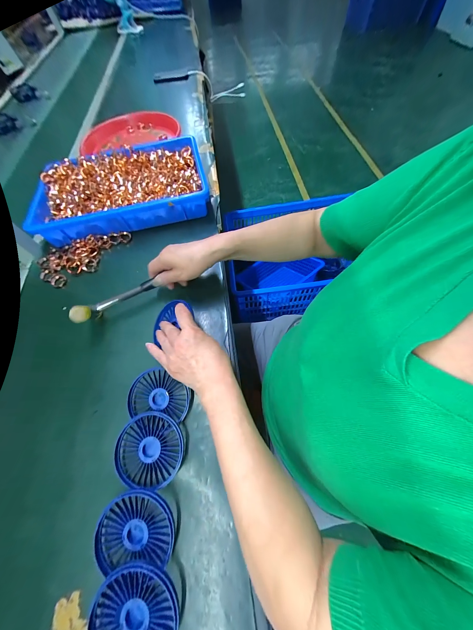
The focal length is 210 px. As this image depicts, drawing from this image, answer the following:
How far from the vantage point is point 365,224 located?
285 mm

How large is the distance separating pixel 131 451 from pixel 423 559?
11.61 inches

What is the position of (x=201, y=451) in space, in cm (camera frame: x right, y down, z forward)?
(-4.7, 18.1, 27.3)

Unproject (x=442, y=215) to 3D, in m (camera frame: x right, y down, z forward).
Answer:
(0.167, -0.081, 0.167)

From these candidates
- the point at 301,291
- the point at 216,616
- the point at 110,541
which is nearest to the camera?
the point at 216,616

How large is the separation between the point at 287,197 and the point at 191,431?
1.824m

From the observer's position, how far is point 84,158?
469mm

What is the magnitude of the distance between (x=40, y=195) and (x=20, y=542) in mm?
583

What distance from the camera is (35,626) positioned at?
0.705ft

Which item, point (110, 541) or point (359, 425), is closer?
point (359, 425)

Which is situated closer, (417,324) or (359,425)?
(417,324)

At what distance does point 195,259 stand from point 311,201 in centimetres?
86.3

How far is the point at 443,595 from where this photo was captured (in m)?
0.117

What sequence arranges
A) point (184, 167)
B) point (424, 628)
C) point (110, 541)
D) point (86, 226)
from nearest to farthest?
point (424, 628)
point (110, 541)
point (86, 226)
point (184, 167)

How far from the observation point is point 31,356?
33.8 centimetres

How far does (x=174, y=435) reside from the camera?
0.279 meters

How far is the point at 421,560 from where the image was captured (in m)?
0.140

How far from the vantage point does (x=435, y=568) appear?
0.130m

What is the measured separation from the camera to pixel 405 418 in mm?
151

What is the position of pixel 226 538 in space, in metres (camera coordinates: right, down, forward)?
(-0.012, 0.257, 0.237)

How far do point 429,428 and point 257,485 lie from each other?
15.2 centimetres

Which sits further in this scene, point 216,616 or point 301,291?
point 301,291

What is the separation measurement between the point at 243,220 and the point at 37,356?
873mm
